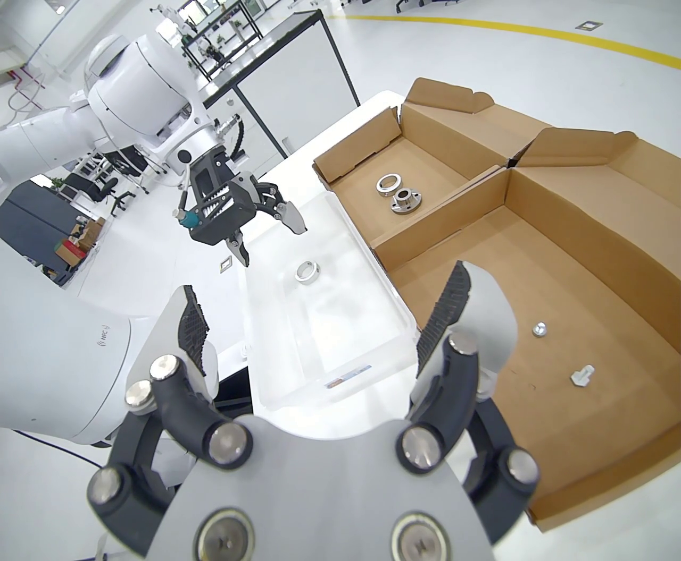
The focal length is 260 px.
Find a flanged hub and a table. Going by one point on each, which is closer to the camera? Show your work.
Flanged hub: pixel (406, 201), depth ≈ 44.8 cm
Table: pixel (289, 173), depth ≈ 74.6 cm
Comparison: 44.8 < 74.6
Closer to the camera: flanged hub
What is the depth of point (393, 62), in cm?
234.0
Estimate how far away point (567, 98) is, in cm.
122.9
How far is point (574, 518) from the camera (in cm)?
15.0
